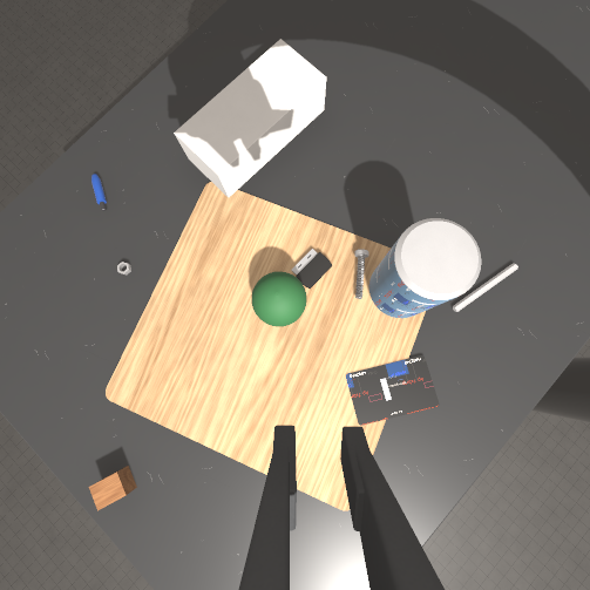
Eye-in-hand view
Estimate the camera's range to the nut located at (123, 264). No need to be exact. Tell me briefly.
Around 408 mm.
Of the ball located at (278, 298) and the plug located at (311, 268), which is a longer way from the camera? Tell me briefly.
Probably the plug.
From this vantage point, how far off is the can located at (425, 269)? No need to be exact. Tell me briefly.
Somewhere near 275 mm.
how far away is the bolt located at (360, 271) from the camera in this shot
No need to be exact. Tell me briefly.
Depth: 390 mm.
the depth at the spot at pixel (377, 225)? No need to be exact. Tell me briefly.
413 mm, roughly.
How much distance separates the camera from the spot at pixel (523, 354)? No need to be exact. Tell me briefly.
Maybe 382 mm.
